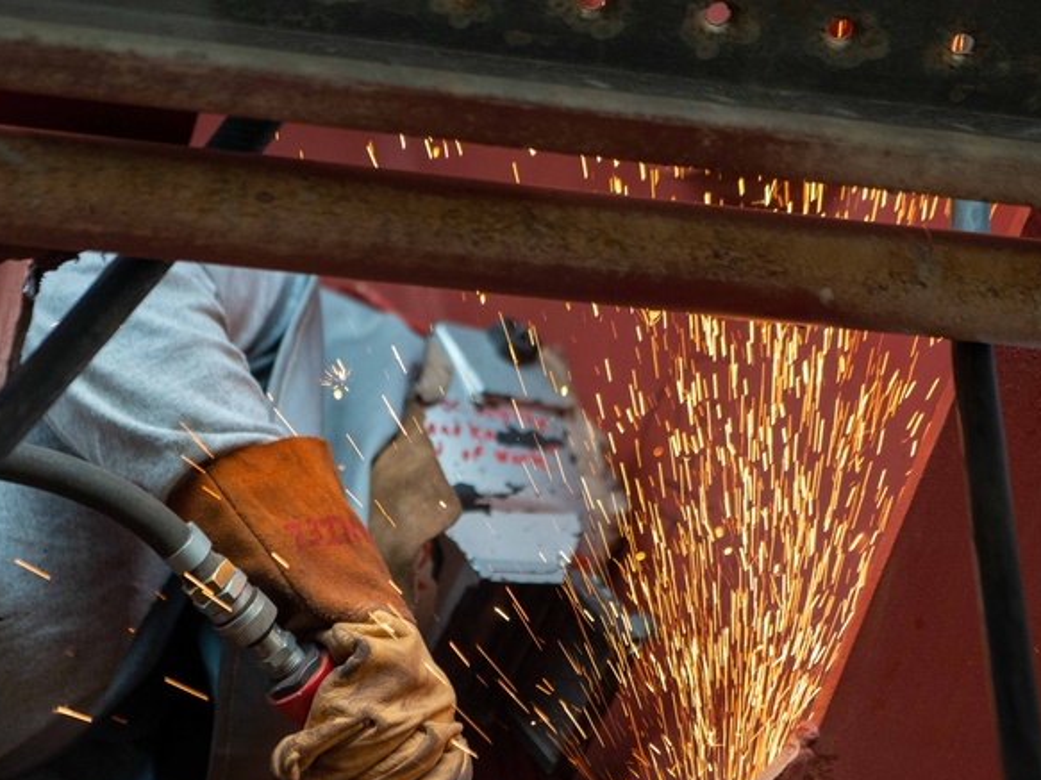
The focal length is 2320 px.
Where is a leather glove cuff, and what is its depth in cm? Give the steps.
Location: (291, 532)
Opposite edges: (213, 459), (406, 616)
Size in the image = sqrt((406 - 213)^2 + (616 - 459)^2) = 249 px
Real size: about 16.7 cm
Depth = focal length * real size / size in the image = 2320 * 16.7 / 249 = 155.6 cm
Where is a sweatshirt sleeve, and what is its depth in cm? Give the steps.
Location: (168, 372)
Opposite edges: (63, 439), (290, 291)
Size in the image = sqrt((290 - 63)^2 + (439 - 291)^2) = 271 px
Real size: about 18.8 cm
Depth = focal length * real size / size in the image = 2320 * 18.8 / 271 = 160.9 cm
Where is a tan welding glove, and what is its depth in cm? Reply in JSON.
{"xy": [358, 630], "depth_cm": 151.4}
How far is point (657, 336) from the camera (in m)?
1.76
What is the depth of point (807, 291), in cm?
104.9
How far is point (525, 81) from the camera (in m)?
1.00
